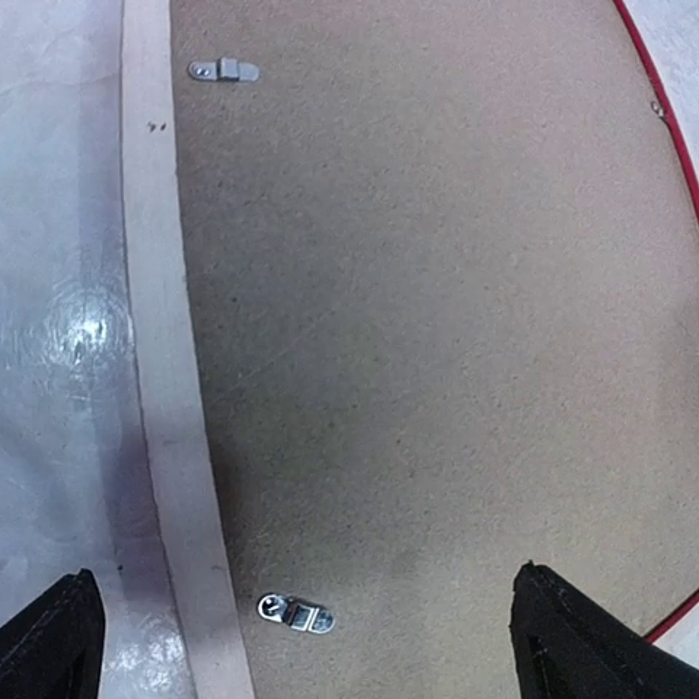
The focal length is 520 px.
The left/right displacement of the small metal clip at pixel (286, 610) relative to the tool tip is 0.5 cm left.
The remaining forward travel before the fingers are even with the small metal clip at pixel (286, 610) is 3.0 cm.
